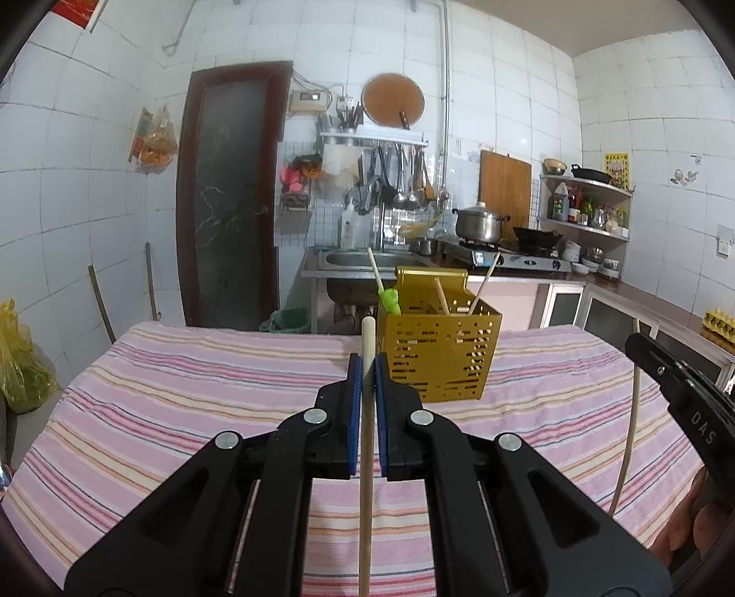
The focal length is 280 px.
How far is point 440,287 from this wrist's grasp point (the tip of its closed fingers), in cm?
27.0

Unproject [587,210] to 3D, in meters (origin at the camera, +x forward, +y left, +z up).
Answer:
(1.531, -1.586, 0.593)

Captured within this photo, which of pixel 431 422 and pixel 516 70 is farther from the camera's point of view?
pixel 516 70

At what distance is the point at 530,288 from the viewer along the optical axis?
1297 millimetres

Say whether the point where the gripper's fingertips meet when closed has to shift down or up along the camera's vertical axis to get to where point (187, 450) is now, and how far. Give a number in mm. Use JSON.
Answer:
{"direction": "down", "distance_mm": 133}

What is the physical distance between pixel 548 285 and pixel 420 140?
106.3cm

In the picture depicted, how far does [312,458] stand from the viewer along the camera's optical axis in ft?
0.200

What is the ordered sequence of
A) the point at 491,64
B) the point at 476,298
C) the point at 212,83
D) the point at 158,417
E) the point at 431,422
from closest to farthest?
the point at 431,422
the point at 158,417
the point at 476,298
the point at 212,83
the point at 491,64

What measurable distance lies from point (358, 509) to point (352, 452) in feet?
0.670

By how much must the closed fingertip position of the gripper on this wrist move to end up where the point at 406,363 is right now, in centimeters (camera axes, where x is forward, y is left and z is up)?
(21.3, -4.9, -5.2)

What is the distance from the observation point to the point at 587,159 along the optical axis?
161.6cm

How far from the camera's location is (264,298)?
1.626 meters

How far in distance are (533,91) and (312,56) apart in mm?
1599

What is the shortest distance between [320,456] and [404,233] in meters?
1.568

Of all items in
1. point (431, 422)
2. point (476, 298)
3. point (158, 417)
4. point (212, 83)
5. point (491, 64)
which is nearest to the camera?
point (431, 422)

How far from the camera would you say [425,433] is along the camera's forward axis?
0.219 feet

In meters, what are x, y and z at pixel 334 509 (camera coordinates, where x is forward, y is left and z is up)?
(0.196, 0.029, -0.192)

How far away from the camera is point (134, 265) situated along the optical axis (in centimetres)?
124.8

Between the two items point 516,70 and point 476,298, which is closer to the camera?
point 476,298

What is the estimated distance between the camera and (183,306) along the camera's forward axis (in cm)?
154.7

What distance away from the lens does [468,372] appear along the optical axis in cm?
35.2

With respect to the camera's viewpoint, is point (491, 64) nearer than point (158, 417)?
No

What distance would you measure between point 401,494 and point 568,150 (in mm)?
2514

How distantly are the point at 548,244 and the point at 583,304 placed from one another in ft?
1.357

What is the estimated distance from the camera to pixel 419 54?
1296mm

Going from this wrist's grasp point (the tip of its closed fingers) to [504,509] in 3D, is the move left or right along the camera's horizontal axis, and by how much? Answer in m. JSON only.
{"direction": "right", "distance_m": 0.031}

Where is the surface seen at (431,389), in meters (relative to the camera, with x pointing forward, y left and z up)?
(0.355, -0.085, -0.128)
